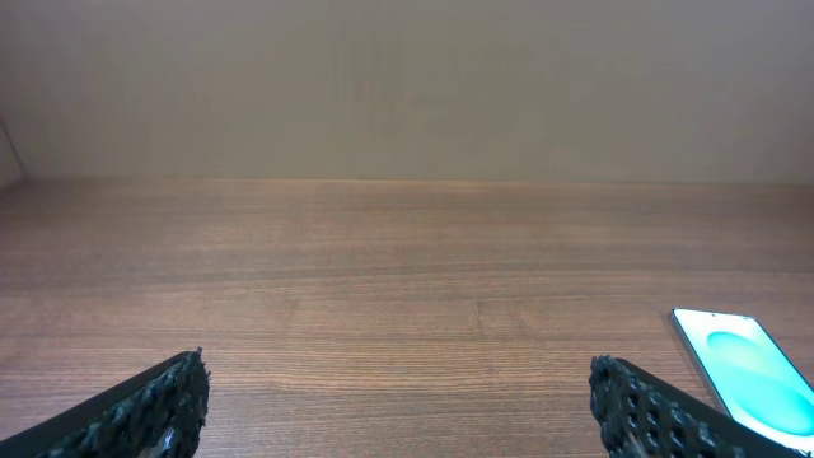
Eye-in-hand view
> In gripper-forward terms, how far away is the phone from the tips?
A. 146 millimeters B. 78 millimeters
A
> Along the gripper frame's vertical axis, how far is the phone from where the gripper points?
A. up by 163 millimeters B. down by 163 millimeters
B
> The gripper must shift which way to line up with the phone, left or right?
A. left B. right
B
